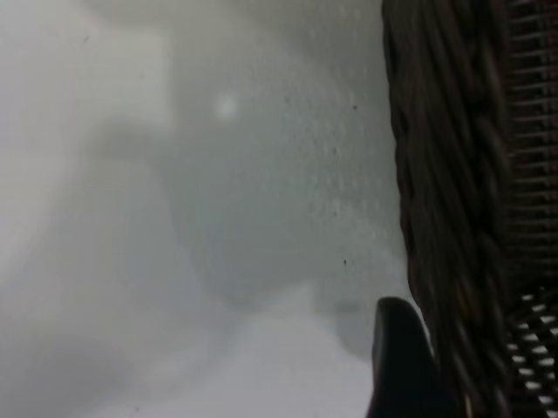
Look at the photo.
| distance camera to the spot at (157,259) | 21 centimeters |
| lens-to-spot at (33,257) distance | 20 centimeters |
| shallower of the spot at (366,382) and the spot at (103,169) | the spot at (103,169) |
